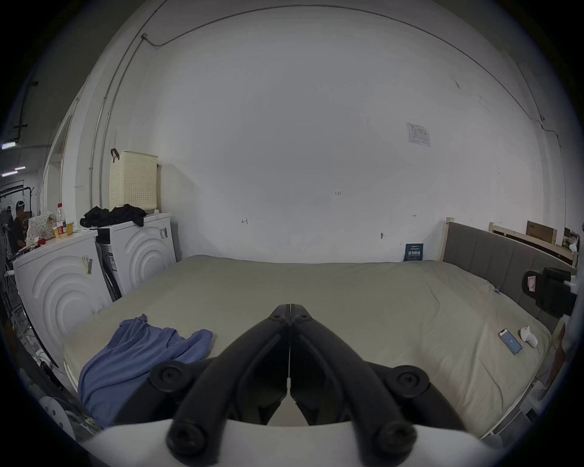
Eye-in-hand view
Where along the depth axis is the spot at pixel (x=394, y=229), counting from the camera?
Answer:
Around 1114 millimeters.
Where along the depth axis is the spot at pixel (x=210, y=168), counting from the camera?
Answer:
Around 1131 millimeters.
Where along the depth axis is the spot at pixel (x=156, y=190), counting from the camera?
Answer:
Around 1116 millimeters.
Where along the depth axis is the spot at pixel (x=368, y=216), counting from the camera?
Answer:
Around 1112 millimeters.
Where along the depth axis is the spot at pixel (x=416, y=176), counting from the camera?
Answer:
Around 1018 millimeters.
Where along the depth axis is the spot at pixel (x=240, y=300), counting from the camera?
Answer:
Around 670 millimeters.
